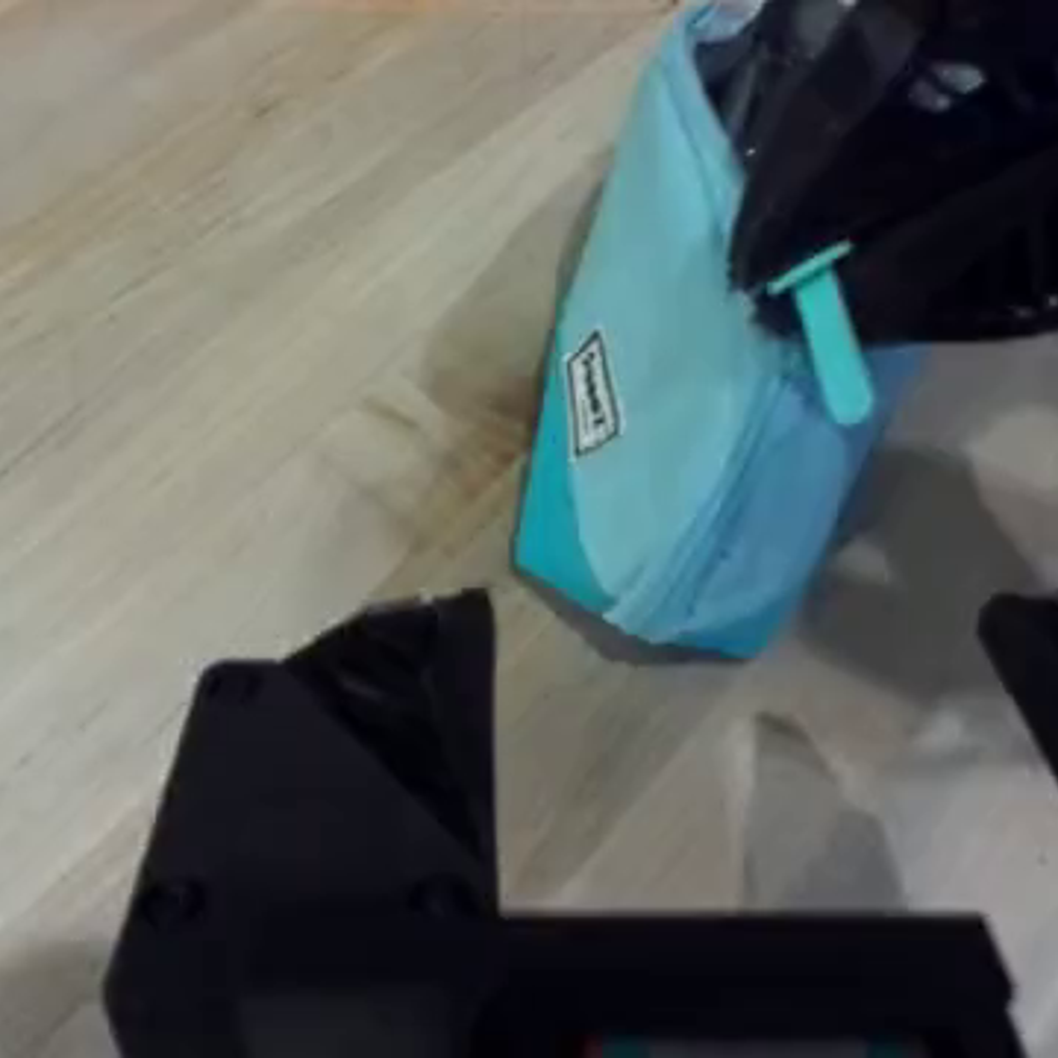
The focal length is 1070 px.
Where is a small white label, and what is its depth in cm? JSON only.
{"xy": [589, 371], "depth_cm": 29.1}
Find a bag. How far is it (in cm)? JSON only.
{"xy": [695, 465], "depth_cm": 25.5}
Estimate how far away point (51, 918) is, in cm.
25.1
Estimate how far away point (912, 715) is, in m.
0.32
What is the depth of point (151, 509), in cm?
29.5
